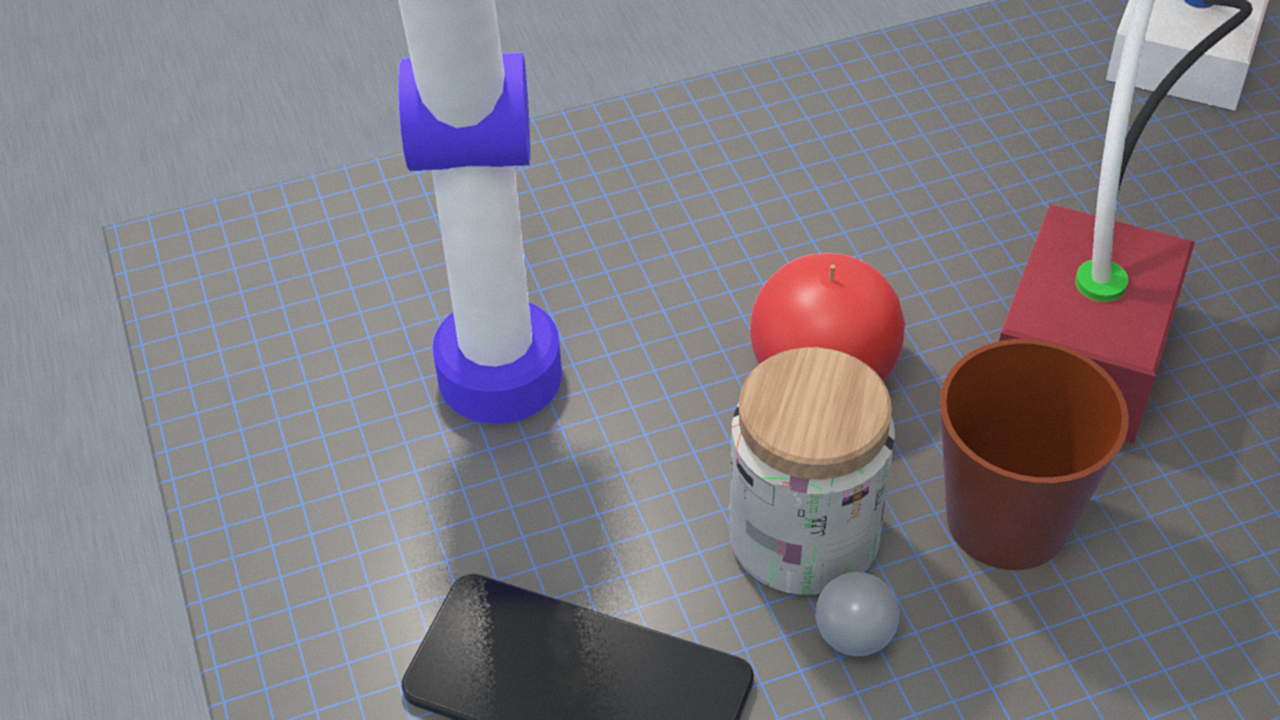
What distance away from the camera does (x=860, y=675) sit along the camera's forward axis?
0.829 metres

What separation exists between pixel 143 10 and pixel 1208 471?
78.61 inches

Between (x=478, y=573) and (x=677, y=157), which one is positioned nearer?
(x=478, y=573)

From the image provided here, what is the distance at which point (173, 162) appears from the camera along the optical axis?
230.5 cm

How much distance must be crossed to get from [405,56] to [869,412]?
5.778 feet

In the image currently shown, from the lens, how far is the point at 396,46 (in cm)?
245.5

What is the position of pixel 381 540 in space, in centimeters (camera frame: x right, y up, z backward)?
(-13.3, -9.3, -88.7)

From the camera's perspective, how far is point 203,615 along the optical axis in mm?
860

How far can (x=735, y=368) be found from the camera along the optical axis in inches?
37.73

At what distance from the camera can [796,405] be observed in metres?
0.799

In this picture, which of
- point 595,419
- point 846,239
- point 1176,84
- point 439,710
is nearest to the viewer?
point 439,710

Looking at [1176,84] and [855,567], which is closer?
[855,567]

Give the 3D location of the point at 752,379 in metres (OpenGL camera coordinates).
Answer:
(0.053, -0.009, -0.810)

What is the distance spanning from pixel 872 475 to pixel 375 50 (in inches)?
70.55

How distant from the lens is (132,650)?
1.810 m

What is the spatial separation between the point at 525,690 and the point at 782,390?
0.614 feet

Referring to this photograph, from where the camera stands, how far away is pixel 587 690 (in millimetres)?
818

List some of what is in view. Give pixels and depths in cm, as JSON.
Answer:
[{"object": "phone", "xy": [563, 663], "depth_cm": 82.8}, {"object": "jar", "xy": [809, 469], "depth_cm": 78.1}]
